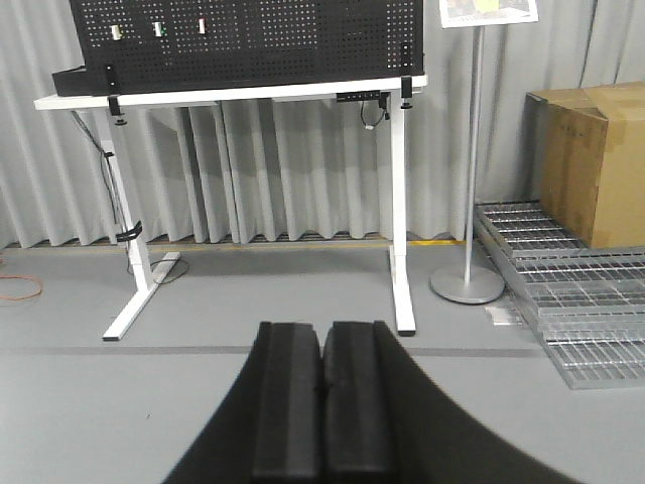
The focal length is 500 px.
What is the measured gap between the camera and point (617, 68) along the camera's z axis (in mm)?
2157

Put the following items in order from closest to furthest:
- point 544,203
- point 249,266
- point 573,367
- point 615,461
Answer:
point 615,461
point 573,367
point 544,203
point 249,266

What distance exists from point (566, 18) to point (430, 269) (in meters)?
1.19

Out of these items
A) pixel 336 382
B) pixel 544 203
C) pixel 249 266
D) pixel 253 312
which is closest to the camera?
pixel 336 382

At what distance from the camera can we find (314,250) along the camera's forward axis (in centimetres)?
236.9

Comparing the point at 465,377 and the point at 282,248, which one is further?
the point at 282,248

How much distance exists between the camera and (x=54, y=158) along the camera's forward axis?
2.39 metres

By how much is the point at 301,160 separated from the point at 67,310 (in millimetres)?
1158

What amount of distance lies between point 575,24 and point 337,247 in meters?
1.39

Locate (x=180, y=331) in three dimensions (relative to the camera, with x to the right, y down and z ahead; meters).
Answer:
(-0.504, 0.381, 1.808)

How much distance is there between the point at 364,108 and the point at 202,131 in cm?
73.1

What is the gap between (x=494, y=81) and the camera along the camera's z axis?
86.89 inches

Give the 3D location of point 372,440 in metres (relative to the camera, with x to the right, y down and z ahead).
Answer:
(0.008, 0.035, 0.082)

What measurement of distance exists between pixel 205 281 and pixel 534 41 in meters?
1.73

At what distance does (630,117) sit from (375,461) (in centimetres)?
182.0

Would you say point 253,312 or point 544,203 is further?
point 544,203

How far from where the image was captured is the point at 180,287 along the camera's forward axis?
2111 mm

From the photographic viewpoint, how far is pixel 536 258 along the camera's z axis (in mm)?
1759

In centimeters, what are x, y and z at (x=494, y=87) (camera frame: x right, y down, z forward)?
(76.7, -61.3, 221.9)

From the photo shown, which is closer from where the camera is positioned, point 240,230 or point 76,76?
point 76,76

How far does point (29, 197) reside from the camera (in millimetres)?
2525

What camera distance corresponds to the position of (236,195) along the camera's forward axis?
232.7 centimetres

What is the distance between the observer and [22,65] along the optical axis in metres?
2.24
